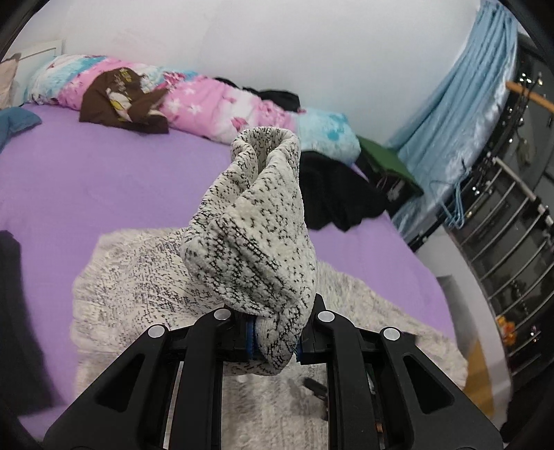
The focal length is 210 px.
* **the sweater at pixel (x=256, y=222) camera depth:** 70 mm
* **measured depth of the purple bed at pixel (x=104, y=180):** 423 mm
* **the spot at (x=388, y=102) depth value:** 1088 mm
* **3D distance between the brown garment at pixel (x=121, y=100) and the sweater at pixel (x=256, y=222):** 886 mm
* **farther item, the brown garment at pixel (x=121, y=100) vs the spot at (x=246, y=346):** the brown garment at pixel (x=121, y=100)
